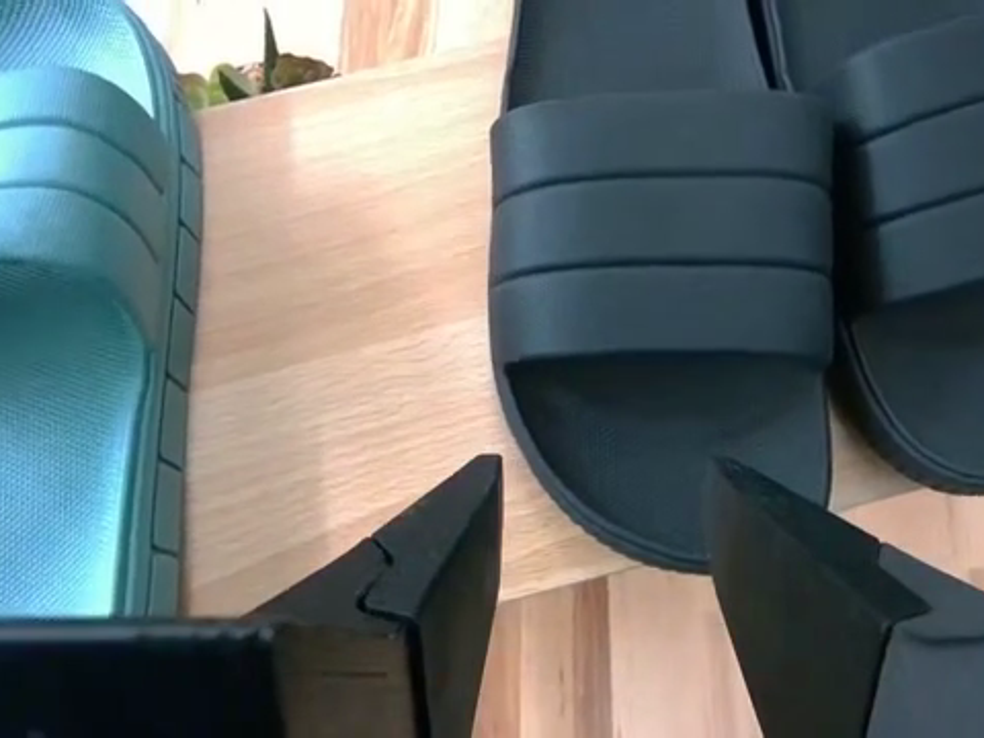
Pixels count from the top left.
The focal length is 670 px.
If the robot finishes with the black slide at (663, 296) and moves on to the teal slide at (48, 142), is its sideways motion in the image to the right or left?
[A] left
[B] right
[A] left

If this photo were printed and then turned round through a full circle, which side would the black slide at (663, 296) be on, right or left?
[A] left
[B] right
[B] right

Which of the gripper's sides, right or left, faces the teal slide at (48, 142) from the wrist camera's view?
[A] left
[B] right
[A] left

